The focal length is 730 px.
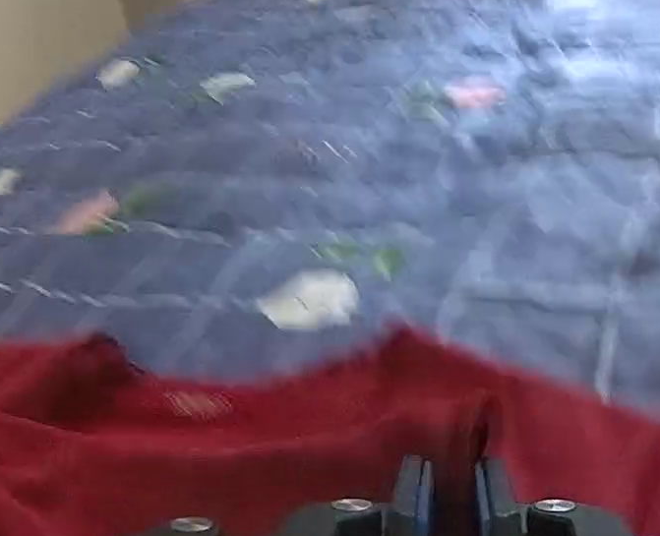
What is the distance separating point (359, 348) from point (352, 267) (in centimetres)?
7.4

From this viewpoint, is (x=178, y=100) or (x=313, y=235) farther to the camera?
(x=178, y=100)

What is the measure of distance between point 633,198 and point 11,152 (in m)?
0.57

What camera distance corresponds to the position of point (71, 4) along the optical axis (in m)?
1.74

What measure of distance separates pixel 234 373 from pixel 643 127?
284 millimetres

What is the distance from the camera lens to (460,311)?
0.32 metres

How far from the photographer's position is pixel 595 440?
23.0cm

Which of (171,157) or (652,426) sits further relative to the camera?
(171,157)

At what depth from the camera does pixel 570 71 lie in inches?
20.62

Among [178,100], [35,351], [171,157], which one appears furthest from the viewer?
[178,100]

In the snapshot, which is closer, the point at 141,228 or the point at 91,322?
the point at 91,322

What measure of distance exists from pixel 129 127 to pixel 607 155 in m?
0.42

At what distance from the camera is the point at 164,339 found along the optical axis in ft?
1.21

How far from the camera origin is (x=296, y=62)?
0.69 meters

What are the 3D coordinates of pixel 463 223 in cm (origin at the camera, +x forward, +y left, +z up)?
(38.4, -7.0, 2.4)

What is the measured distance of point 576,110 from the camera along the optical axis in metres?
0.46

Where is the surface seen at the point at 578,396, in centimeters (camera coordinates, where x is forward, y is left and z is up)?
(24.7, -8.8, -4.6)

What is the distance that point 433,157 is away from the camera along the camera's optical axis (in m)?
0.47

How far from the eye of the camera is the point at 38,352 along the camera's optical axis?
362 mm

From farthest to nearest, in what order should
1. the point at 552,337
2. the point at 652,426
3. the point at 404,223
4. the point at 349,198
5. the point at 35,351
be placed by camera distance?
the point at 349,198 > the point at 404,223 > the point at 35,351 > the point at 552,337 > the point at 652,426

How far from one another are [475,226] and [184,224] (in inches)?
7.51

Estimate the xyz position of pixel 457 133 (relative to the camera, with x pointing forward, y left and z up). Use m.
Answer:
(0.496, -0.087, 0.093)

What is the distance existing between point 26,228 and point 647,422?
44.6 centimetres
